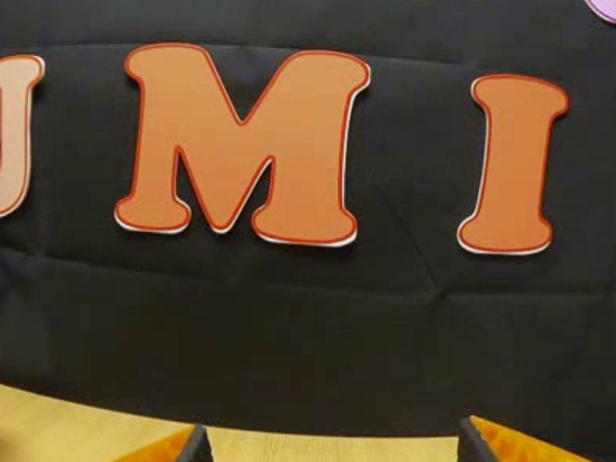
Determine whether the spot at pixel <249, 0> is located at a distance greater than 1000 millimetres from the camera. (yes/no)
No
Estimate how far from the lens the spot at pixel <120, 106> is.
678 millimetres
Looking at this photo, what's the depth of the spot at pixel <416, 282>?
699 millimetres
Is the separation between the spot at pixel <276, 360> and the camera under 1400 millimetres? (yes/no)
Yes
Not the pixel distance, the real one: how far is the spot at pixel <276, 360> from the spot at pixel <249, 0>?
605 millimetres
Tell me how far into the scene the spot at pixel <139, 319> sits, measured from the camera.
724 millimetres
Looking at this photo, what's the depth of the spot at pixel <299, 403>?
736 millimetres
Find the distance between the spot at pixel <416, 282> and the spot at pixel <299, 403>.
281 millimetres
